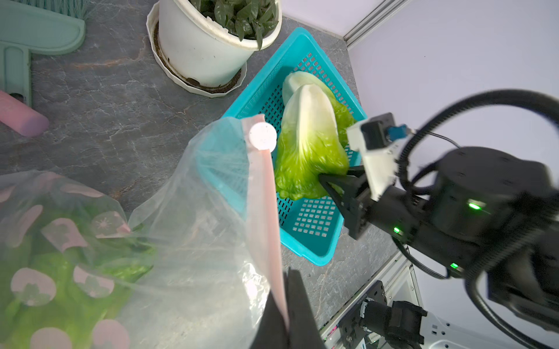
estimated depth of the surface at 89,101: 26 cm
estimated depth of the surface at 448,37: 53 cm
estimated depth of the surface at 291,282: 8 cm
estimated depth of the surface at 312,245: 34 cm
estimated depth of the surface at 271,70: 32 cm
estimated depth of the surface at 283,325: 6 cm
